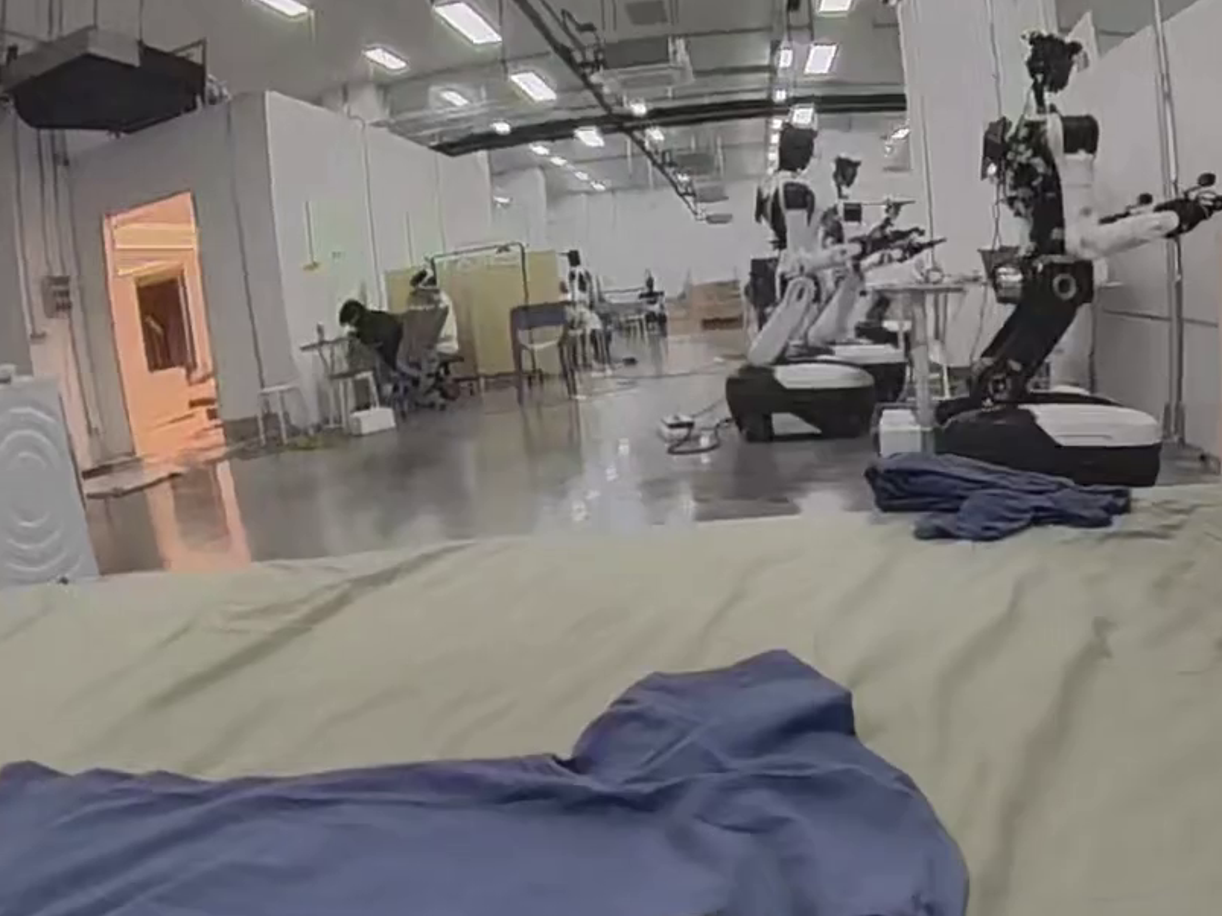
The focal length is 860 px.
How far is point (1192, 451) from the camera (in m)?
3.288
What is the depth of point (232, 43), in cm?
620.0
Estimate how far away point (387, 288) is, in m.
7.198
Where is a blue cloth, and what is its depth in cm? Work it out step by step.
Pixel: (976, 504)
Edges: (873, 494), (1128, 504)
Size in pixels = √((1128 − 873)² + (504 − 494)²) = 255 px
True size ≈ 32.6 cm
Depth = focal length × true size ÷ size in pixels = 860 × 32.6 ÷ 255 = 109.9 cm
